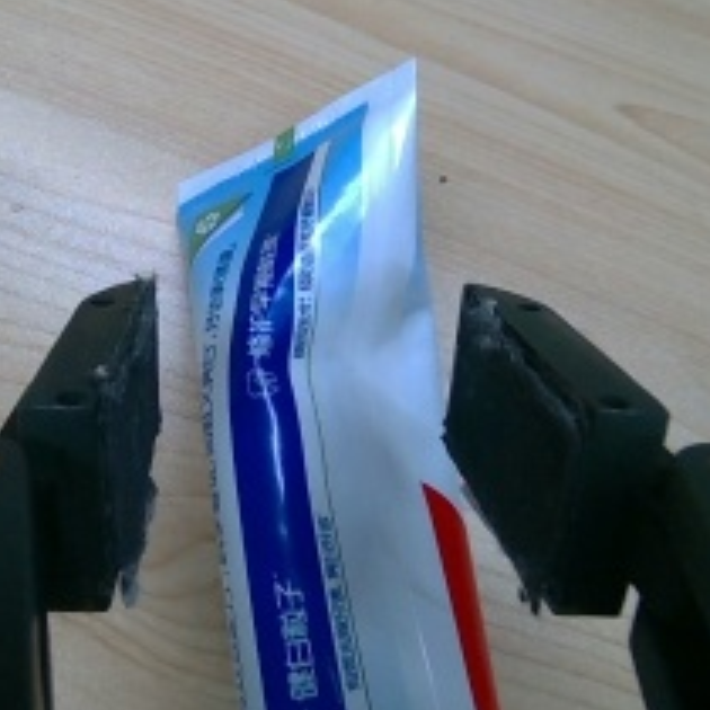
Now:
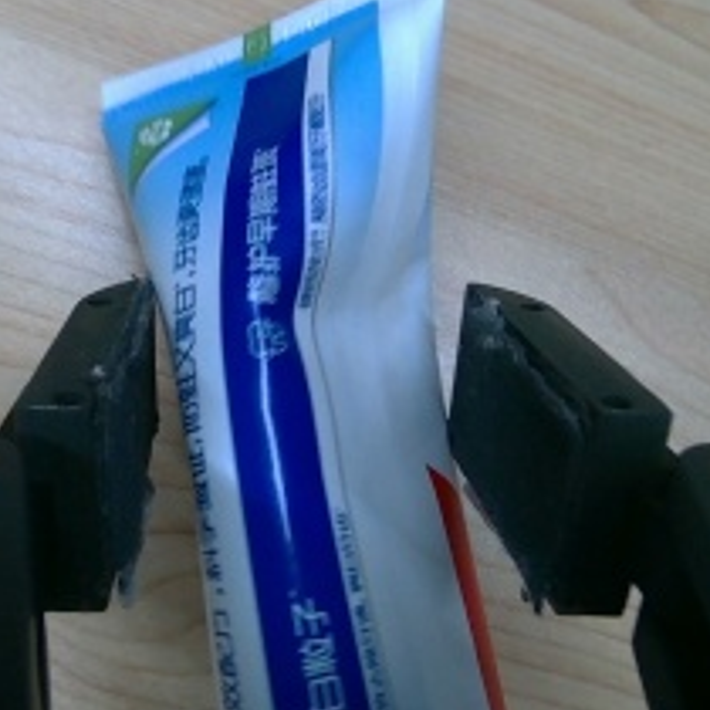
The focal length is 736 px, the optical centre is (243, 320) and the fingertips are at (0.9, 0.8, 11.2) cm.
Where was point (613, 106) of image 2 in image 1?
[604, 194]
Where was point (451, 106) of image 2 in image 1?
[468, 192]
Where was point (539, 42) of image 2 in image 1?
[540, 140]
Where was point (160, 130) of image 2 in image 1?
[210, 221]
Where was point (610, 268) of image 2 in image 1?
[601, 329]
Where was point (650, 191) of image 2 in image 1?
[636, 265]
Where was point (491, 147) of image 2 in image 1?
[501, 226]
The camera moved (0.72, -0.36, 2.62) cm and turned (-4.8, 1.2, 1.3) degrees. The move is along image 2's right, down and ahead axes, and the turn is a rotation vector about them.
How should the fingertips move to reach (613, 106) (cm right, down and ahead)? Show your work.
Match in image 1: (604, 194)
Lens distortion: small
Corrected for the turn = (604, 194) rotated by (4.8, -1.2, -1.3) degrees = (588, 123)
Parallax in x = 588 - 613 = -25 px
Pixels from centre = 588 - 243 = 345 px
Depth = (focal length * move right - pixels from centre * move ahead) / parallax = (736 * 0.72 - 345 * 2.62) / (-25) = (529.92 - 903.9) / (-25) = -373.98 / (-25) = 15.0 cm
Right of the camera = (x - centre x) * depth / focal length = (613 - 243) * 15.0 / 736 = 7.5 cm
Down from the camera = (y - centre y) * depth / focal length = (106 - 320) * 15.0 / 736 = -4.4 cm
Offset = (right, down, depth) - fingertips = (7.5, -4.4, 15.0) - (0.9, 0.8, 11.2) = (6.6, -5.2, 3.8) cm
Would the fingertips close on that exact spot? no
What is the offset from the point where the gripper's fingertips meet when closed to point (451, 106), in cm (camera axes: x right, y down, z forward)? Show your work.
Match in image 1: (468, 192)
Lens distortion: small
Corrected for the turn = (468, 192) rotated by (4.8, -1.2, -1.3) degrees = (452, 123)
Parallax in y = 123 - 106 = 17 px
Pixels from centre = 123 - 320 = -197 px
Depth = (focal length * move down - pixels from centre * move ahead) / parallax = (736 * (-0.36) - (-197) * 2.62) / 17 = (-264.96 - (-516.14)) / 17 = 251.18 / 17 = 14.8 cm
Right of the camera = (x - centre x) * depth / focal length = (451 - 243) * 14.8 / 736 = 4.2 cm
Down from the camera = (y - centre y) * depth / focal length = (106 - 320) * 14.8 / 736 = -4.3 cm
Offset = (right, down, depth) - fingertips = (4.2, -4.3, 14.8) - (0.9, 0.8, 11.2) = (3.3, -5.1, 3.6) cm
Would the fingertips close on that exact spot? no
